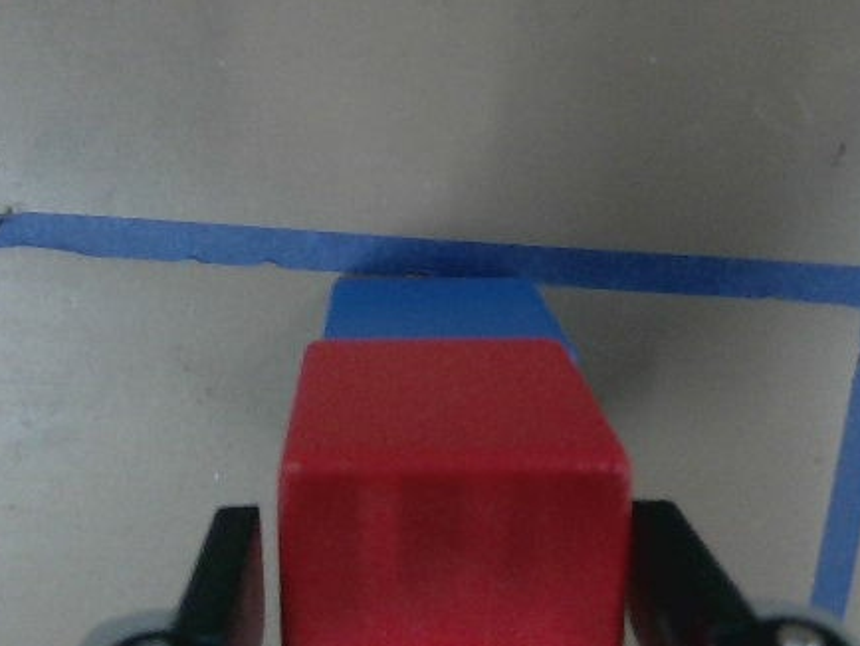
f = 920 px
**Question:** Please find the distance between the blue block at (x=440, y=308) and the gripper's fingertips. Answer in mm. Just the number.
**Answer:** 52

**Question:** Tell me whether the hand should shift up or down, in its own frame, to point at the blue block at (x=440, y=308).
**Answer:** up

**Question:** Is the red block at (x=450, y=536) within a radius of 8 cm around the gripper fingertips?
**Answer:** Yes

